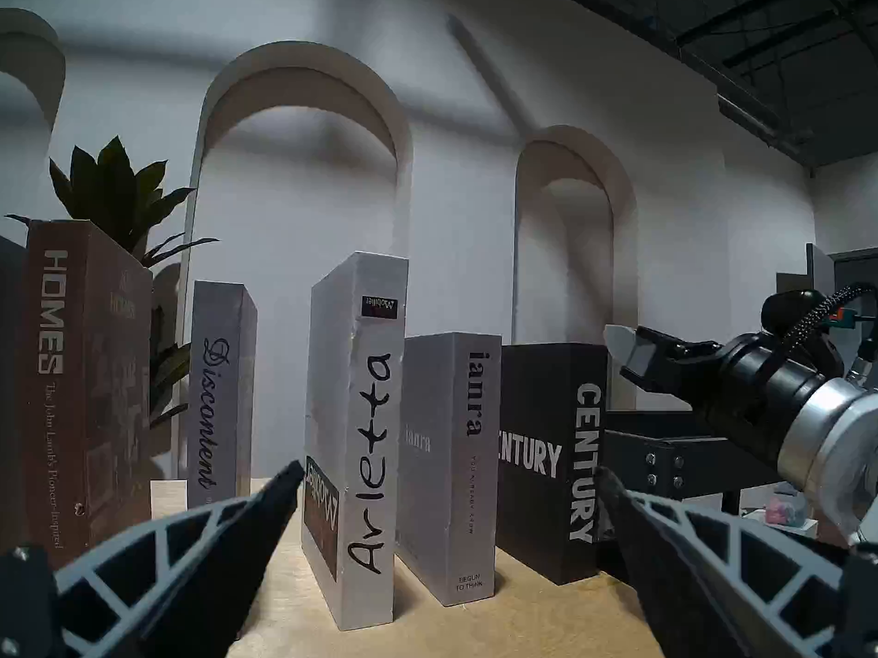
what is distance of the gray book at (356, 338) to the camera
about 30.9 cm
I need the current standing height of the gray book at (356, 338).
about 25.6 cm
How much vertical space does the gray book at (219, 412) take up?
about 23.1 cm
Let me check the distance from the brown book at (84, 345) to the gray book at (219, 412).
about 9.0 cm
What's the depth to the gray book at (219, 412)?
about 27.8 cm
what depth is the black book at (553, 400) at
about 41.6 cm
